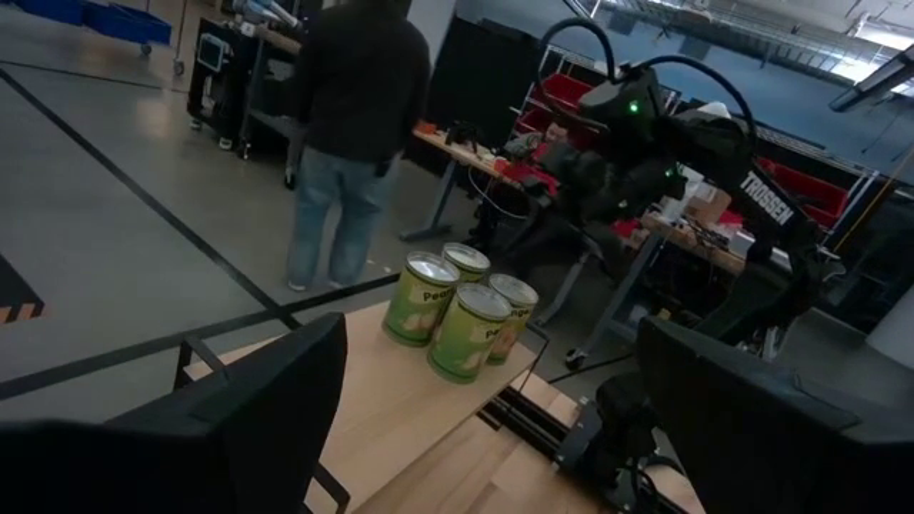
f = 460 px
Physically, the green can is about 113 millimeters in length.
The nearer to the camera, of the person and the green can, is the green can.
The true width of the green can is 62 millimeters.
Measured point to point, the green can at [460, 310] and the person at [350, 130] are 1566 millimeters apart.
